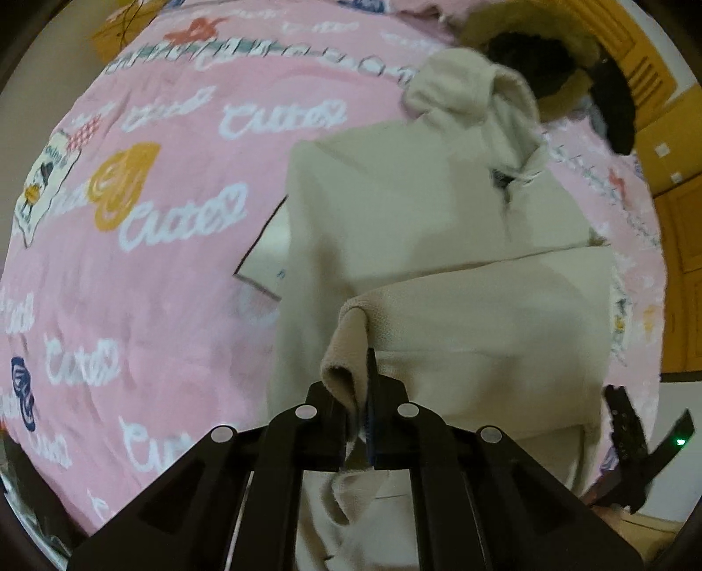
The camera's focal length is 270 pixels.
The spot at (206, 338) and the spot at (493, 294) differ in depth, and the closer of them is the spot at (493, 294).
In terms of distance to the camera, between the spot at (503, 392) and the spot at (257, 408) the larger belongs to the spot at (257, 408).
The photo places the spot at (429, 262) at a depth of 27.8 centimeters.
